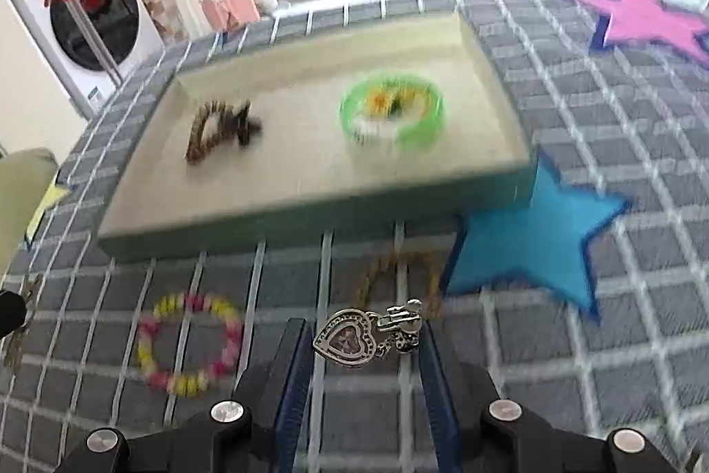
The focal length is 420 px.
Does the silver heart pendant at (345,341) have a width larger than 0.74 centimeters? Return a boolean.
True
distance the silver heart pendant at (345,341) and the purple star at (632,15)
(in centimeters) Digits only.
45.7
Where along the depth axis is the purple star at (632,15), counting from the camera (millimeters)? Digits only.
350
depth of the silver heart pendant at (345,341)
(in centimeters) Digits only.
12.9
